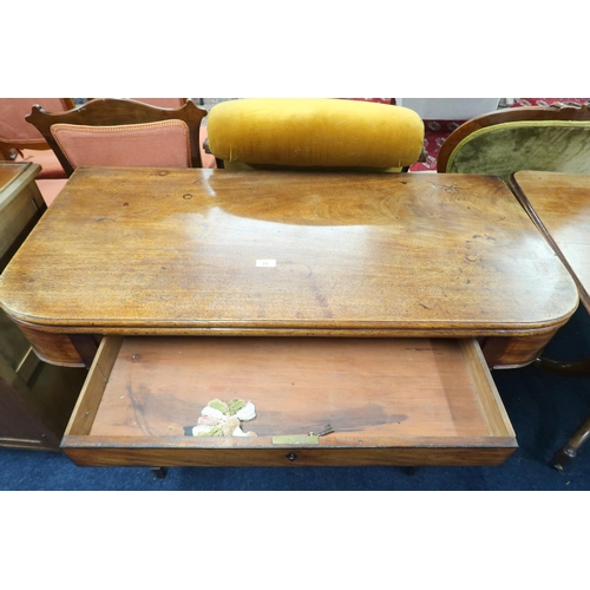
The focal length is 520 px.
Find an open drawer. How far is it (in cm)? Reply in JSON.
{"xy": [292, 404], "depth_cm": 94.7}
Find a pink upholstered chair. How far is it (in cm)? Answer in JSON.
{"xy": [118, 136], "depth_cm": 118.2}
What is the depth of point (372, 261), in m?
0.949
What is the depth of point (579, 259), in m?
0.993
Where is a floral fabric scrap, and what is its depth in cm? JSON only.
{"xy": [223, 419], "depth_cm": 91.9}
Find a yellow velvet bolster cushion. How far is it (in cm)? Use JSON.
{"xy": [315, 133], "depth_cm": 110.1}
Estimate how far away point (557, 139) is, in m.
1.236
